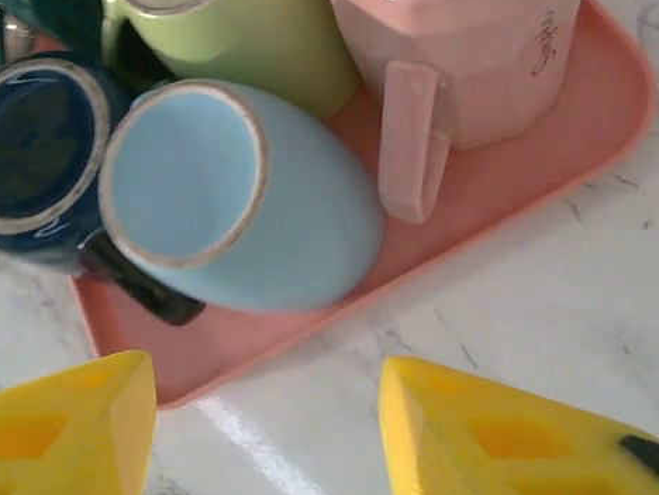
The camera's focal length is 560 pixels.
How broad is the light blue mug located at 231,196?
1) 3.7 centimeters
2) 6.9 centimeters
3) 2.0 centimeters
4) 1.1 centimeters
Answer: 2
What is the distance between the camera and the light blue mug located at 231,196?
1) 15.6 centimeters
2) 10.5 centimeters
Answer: 1
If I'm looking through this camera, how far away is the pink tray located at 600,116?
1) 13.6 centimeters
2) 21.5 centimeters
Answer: 2
